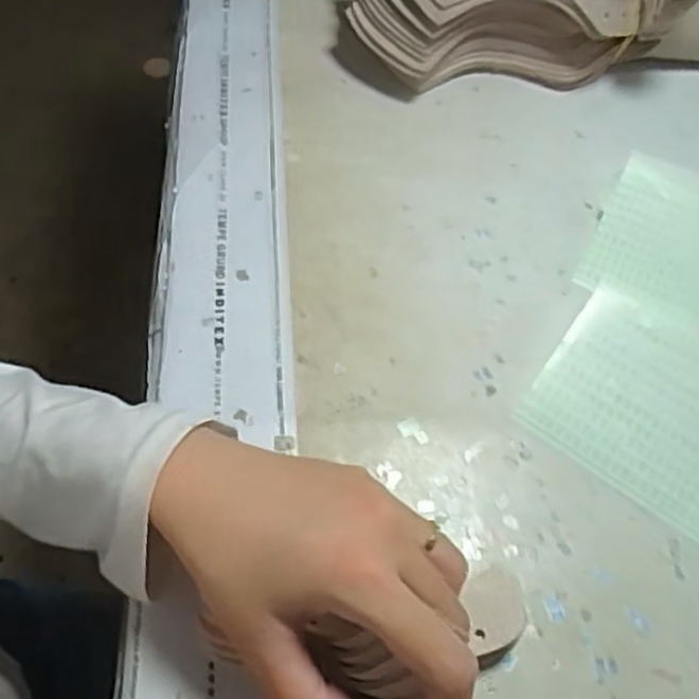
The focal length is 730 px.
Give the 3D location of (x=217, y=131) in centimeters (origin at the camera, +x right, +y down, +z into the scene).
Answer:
(-8.2, -13.6, 44.3)

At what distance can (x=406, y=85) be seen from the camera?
47.1cm

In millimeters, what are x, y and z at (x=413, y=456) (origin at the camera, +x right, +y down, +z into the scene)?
(29, 49, 351)

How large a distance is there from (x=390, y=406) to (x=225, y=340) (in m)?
0.089

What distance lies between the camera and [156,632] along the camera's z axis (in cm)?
30.2

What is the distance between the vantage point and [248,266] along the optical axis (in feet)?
1.294

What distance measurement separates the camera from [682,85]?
51.7 cm

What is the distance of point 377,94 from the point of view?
477 mm

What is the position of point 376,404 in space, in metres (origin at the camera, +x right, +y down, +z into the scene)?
(0.013, 0.026, 0.363)

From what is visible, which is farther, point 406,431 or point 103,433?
point 406,431

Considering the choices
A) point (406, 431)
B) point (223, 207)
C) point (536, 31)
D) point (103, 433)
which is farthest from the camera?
point (536, 31)

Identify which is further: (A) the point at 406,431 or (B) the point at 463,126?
(B) the point at 463,126

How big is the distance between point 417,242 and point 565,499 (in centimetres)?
15.8

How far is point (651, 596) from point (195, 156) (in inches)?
12.90

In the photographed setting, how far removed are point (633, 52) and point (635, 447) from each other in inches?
11.05

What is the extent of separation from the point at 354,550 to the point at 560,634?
12.3 cm

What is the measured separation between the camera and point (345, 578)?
0.811ft

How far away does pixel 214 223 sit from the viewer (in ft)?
1.343

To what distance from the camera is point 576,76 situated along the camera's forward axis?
1.608 feet

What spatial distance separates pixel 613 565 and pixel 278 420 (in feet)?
0.526

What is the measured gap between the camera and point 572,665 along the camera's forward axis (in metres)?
0.318

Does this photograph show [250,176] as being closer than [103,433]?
No

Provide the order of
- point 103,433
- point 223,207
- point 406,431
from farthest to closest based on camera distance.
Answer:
point 223,207
point 406,431
point 103,433
